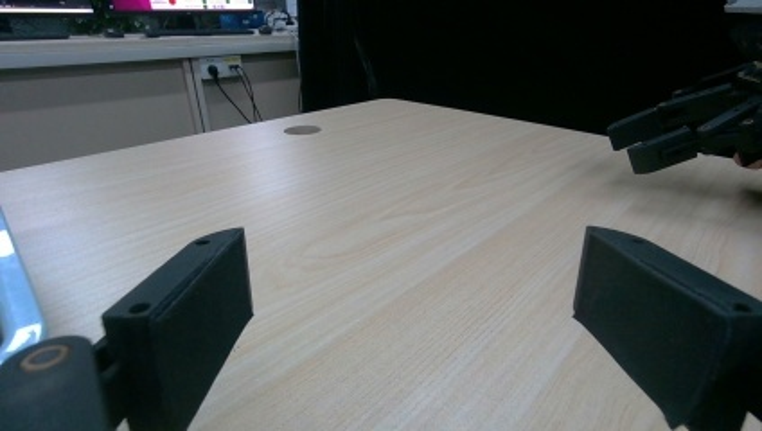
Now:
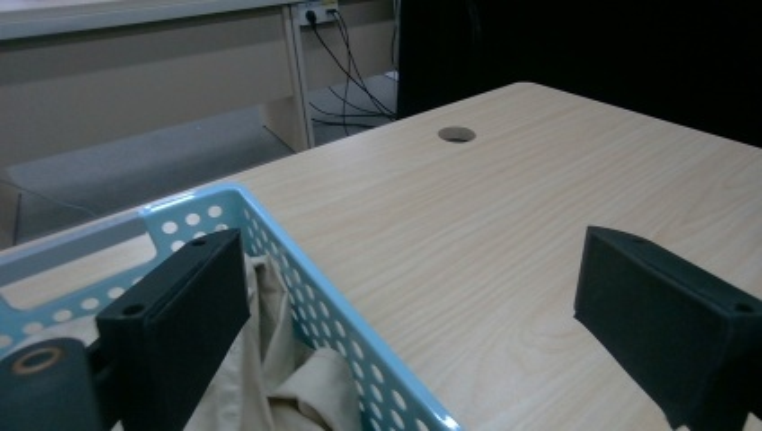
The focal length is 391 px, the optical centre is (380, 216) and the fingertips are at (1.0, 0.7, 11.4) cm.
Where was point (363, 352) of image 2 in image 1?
out of view
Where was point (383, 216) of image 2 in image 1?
[191, 184]
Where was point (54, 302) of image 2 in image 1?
out of view
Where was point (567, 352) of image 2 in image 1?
[330, 268]
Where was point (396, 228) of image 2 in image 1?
[199, 192]
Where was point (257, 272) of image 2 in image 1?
out of view
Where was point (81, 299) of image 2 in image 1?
out of view
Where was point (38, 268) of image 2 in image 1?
out of view
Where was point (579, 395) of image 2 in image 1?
[326, 300]
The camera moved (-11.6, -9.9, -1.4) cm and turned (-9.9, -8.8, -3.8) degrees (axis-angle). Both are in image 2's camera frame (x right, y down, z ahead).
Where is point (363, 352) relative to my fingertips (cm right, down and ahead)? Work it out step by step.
Same point in image 1: out of view, so can't triangulate
Depth by eye ~ 17.5 cm
Right of the camera = (x - centre x) * depth / focal length = (363 - 380) * 17.5 / 391 = -0.8 cm
Down from the camera = (y - centre y) * depth / focal length = (352 - 216) * 17.5 / 391 = 6.1 cm
Offset = (right, down, depth) - fingertips = (-0.8, 6.1, 17.5) - (1.0, 0.7, 11.4) = (-1.8, 5.4, 6.1) cm
Is that point where the fingertips would close? no
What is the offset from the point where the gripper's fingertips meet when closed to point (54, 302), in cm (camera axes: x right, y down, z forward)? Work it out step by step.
Same point in image 1: out of view, so can't triangulate
Depth by eye ~ 23.6 cm
Right of the camera ~ -19.9 cm
Down from the camera ~ 5.3 cm
Offset = (right, down, depth) - fingertips = (-19.9, 5.3, 23.6) - (1.0, 0.7, 11.4) = (-20.9, 4.6, 12.2) cm
Is that point where the fingertips would close? no
